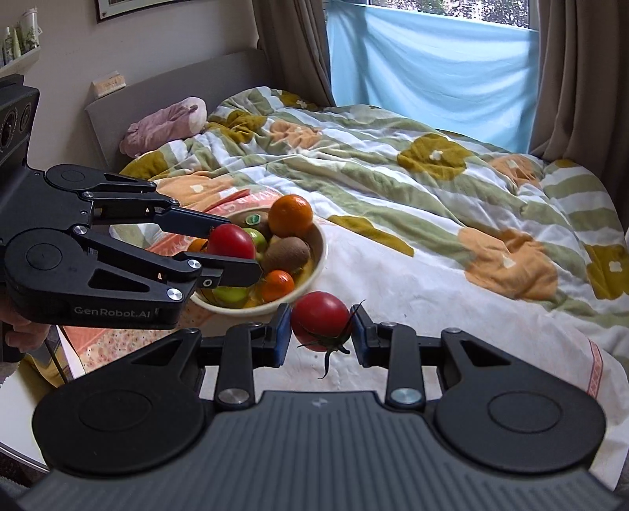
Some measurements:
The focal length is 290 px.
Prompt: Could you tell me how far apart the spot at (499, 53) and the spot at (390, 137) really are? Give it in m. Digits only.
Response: 0.729

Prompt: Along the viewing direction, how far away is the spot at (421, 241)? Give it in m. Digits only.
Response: 0.658

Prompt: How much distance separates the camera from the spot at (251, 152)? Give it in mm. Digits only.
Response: 1112

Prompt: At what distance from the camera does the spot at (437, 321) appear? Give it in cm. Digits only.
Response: 30.6

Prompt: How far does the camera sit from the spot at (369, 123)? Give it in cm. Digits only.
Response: 119.3

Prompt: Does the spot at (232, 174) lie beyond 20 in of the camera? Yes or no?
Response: Yes.

